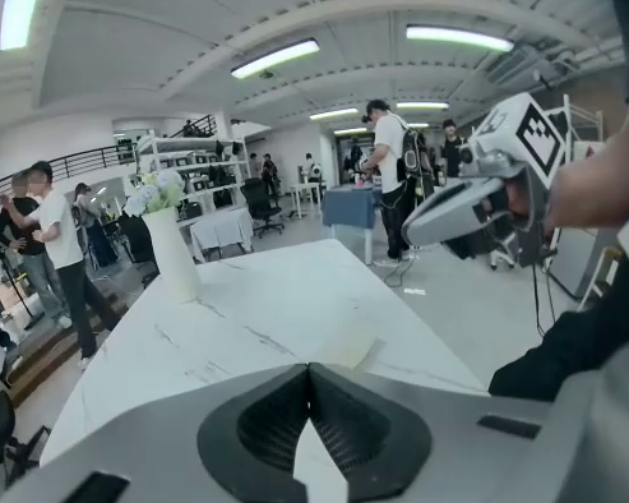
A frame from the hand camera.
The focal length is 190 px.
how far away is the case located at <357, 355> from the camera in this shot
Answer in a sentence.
The depth of the case located at <357, 355> is 249 millimetres.

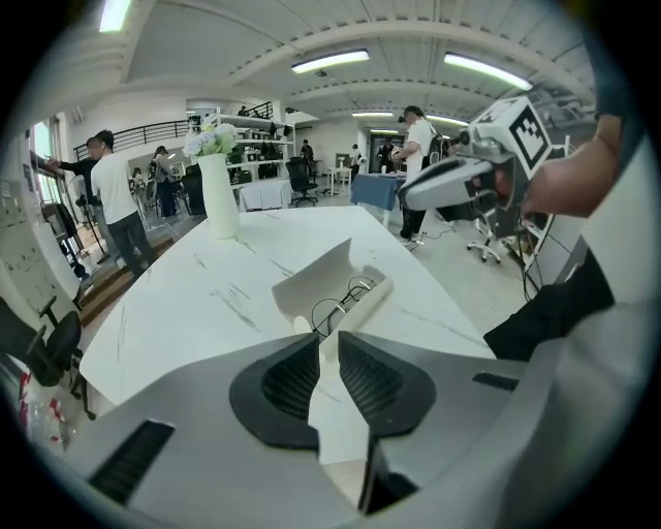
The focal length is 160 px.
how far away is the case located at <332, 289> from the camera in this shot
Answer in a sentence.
The depth of the case located at <332, 289> is 245 millimetres.

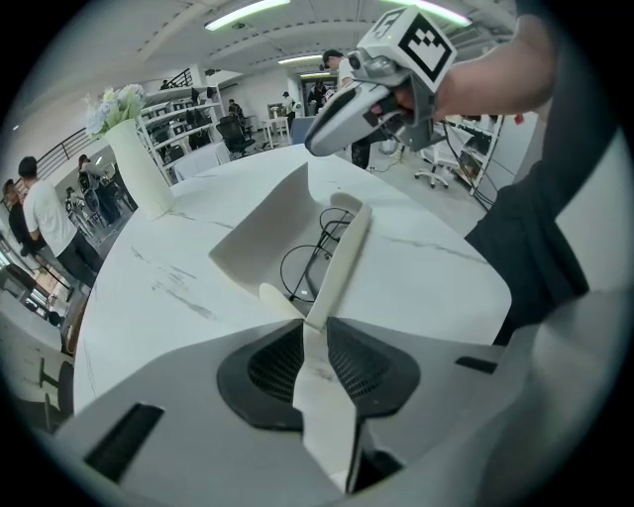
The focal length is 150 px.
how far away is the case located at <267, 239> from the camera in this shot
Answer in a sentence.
The depth of the case located at <267, 239> is 151 millimetres.

